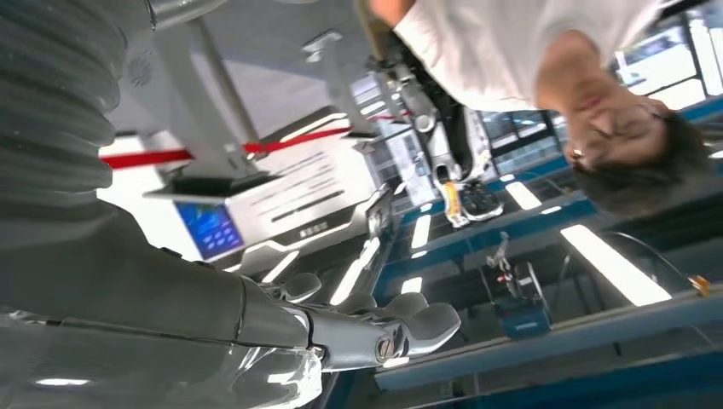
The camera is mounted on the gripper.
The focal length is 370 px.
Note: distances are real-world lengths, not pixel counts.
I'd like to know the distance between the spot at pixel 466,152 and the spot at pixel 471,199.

1.1 feet.

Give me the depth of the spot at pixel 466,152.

6.4 feet.

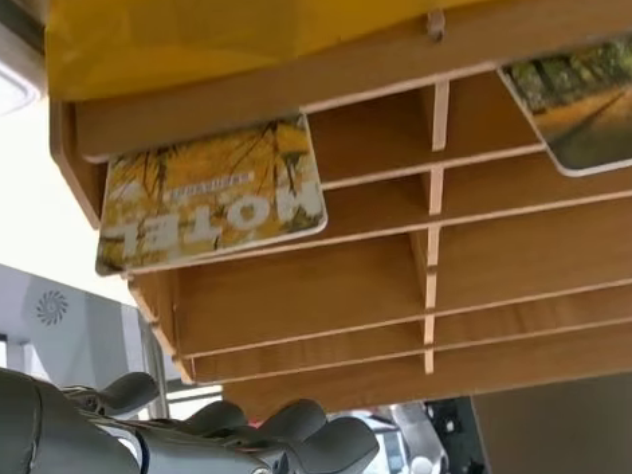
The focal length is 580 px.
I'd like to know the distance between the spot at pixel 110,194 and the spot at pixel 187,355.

0.3 feet.

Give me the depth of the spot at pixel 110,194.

0.5 feet.

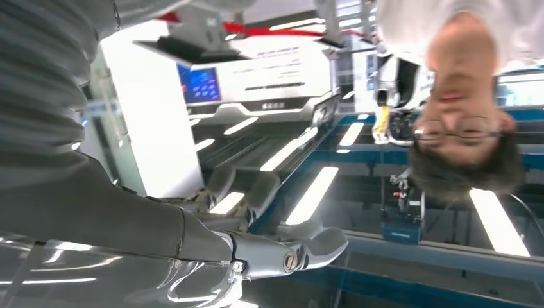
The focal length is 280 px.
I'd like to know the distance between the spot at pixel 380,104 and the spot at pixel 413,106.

0.7 feet.

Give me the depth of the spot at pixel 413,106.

5.7 feet.

